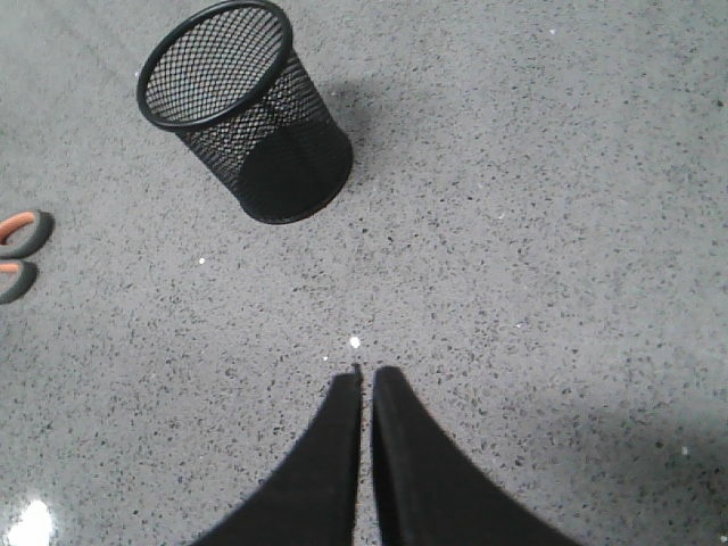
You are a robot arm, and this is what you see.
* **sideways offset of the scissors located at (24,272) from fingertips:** 23.6 cm left
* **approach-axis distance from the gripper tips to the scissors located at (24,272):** 26.9 cm
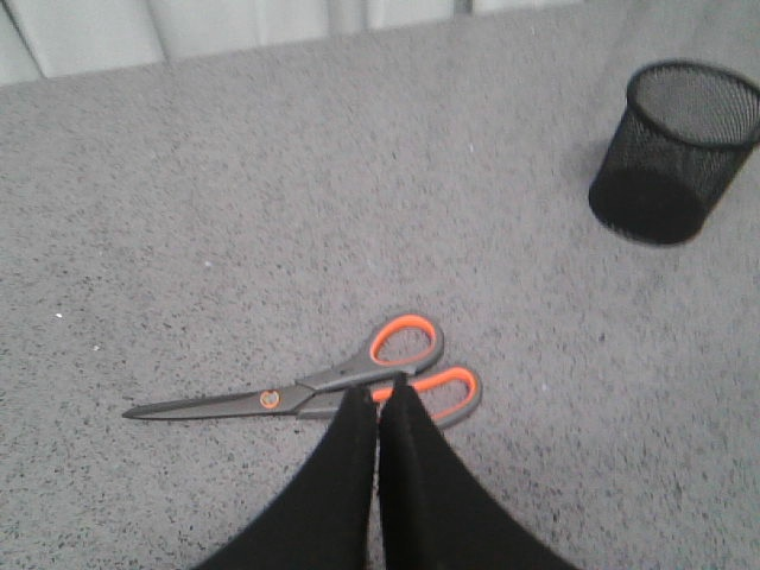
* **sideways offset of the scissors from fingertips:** 3.6 cm left
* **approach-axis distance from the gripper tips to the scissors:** 18.7 cm
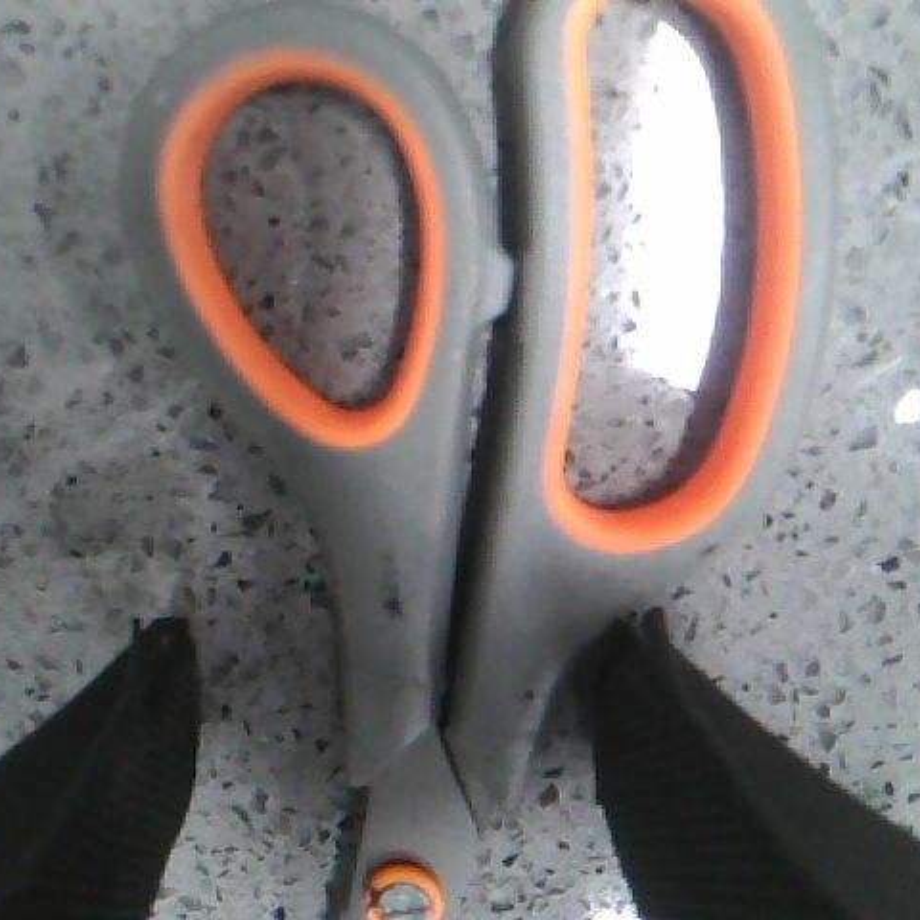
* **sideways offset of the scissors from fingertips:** 0.9 cm right
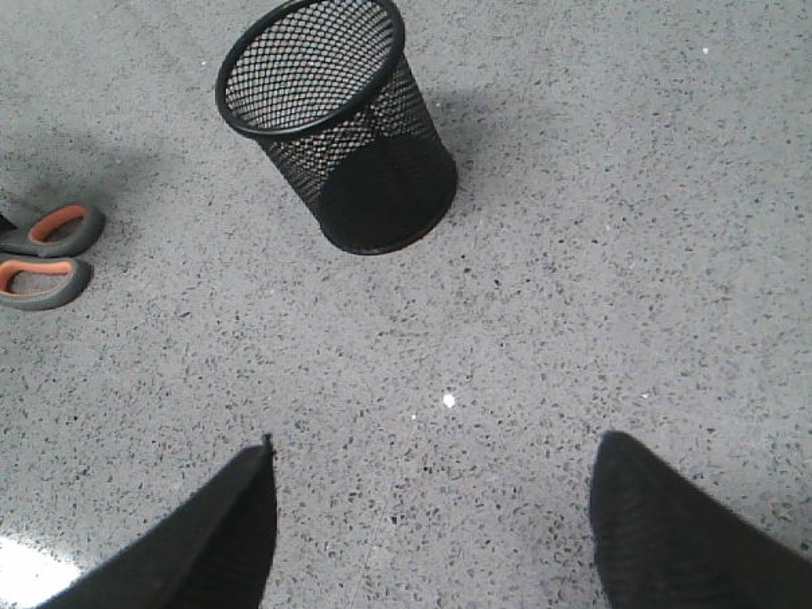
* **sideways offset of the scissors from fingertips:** 25.2 cm left
